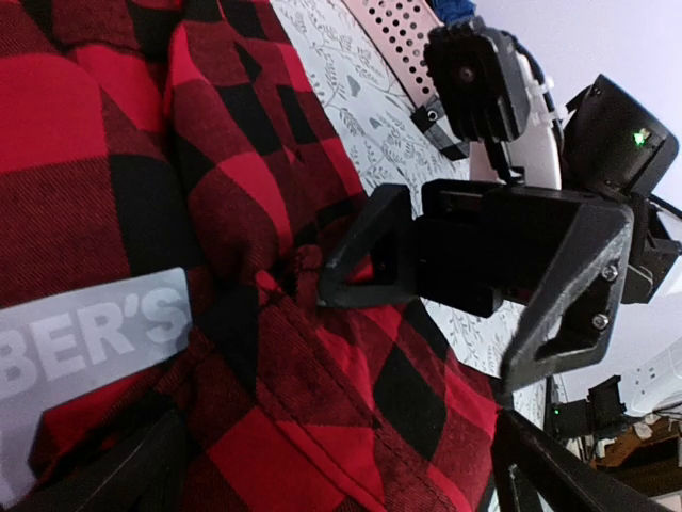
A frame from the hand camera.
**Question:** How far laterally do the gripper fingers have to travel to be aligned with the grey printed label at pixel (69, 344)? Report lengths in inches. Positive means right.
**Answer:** -2.7

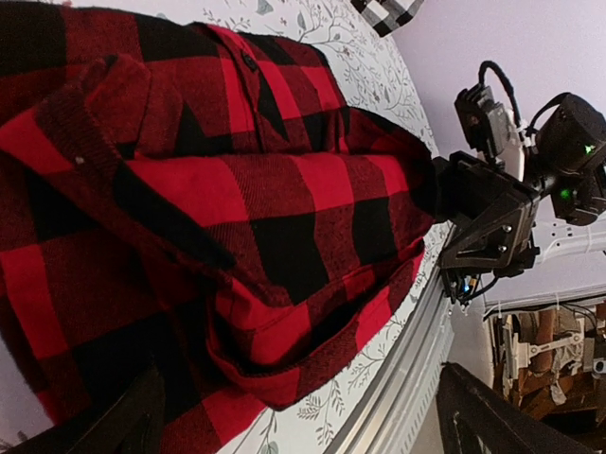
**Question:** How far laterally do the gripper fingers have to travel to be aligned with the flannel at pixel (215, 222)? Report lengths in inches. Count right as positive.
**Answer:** -1.2

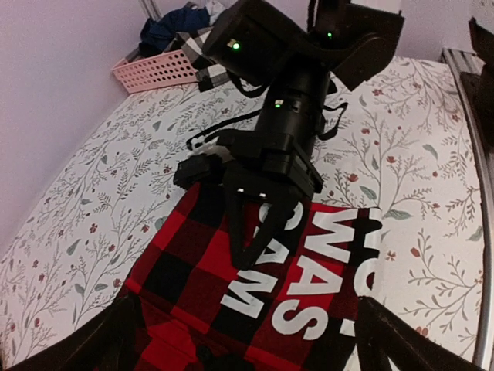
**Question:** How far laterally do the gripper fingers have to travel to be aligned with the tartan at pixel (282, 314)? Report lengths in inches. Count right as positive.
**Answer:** +1.0

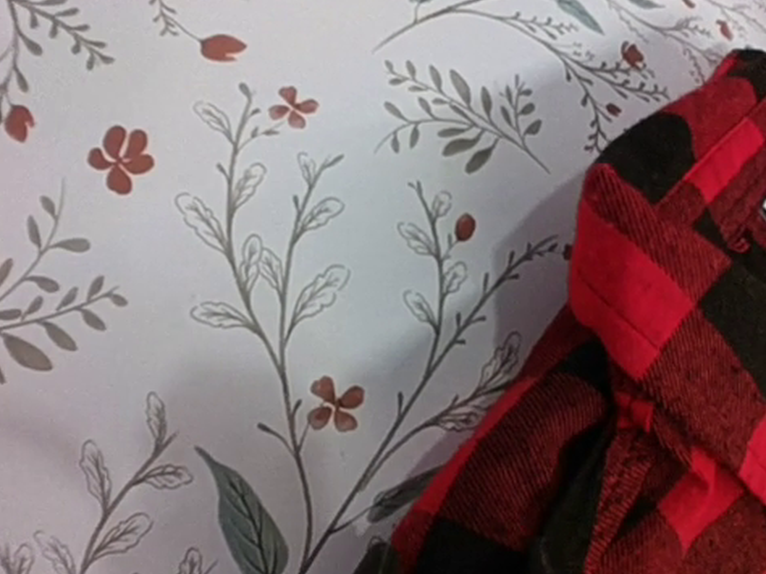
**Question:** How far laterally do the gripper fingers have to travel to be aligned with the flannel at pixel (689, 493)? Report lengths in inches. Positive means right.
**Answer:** +1.9

